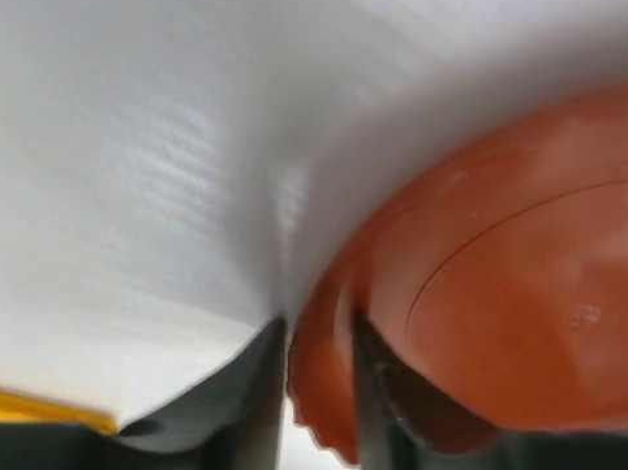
From the viewpoint of this photo, the spot at pixel (119,11) is three inches away.
The range from the camera to the spot at pixel (430,426) is three inches.
The segment joining the spot at pixel (417,418) and the spot at pixel (119,11) has a length of three inches.
The spot at pixel (188,96) and the spot at pixel (430,426) are three inches apart.
Measured point to point, the spot at pixel (602,314) and the spot at pixel (246,35) are five inches apart.
